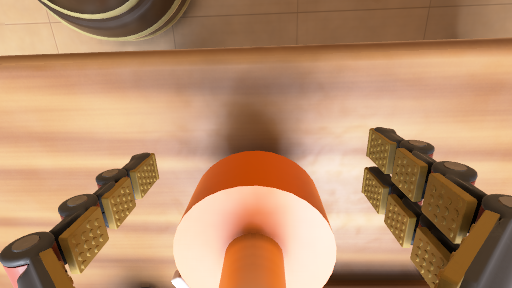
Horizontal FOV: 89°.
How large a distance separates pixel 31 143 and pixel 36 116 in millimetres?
30

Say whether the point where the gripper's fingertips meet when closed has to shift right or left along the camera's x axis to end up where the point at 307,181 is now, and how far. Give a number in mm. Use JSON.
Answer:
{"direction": "right", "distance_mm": 32}

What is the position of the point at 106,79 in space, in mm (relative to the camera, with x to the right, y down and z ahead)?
(-131, -56, 229)

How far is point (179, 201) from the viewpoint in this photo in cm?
27.2

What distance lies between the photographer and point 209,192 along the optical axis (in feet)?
0.49

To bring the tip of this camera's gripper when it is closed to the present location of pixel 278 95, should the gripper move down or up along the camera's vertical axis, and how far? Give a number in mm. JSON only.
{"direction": "up", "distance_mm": 55}

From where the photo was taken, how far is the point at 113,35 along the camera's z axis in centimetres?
83.7

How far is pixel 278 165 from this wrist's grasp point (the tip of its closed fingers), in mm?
13

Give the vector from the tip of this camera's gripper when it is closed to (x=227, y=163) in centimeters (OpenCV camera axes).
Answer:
(-2.2, 0.1, 1.1)

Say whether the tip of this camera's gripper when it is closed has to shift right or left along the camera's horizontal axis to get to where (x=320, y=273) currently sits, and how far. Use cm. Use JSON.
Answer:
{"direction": "right", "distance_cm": 3.8}

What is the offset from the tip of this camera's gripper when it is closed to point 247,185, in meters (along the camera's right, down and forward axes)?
(-0.007, 0.011, -0.024)

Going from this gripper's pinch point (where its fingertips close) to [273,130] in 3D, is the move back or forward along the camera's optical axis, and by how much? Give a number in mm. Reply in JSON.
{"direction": "forward", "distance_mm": 73}

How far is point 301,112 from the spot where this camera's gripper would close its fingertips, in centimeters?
8.7

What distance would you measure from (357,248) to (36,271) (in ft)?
0.93

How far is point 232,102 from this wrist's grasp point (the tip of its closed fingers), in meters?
0.09

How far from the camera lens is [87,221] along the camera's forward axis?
105 mm

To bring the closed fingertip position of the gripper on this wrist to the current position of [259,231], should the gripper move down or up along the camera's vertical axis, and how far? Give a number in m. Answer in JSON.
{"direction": "down", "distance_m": 0.039}

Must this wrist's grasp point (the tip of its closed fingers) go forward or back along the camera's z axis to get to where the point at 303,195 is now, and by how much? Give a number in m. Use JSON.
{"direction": "back", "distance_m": 0.018}

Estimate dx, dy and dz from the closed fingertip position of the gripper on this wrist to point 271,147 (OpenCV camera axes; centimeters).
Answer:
(1.2, -0.9, 7.9)

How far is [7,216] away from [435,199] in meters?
0.39
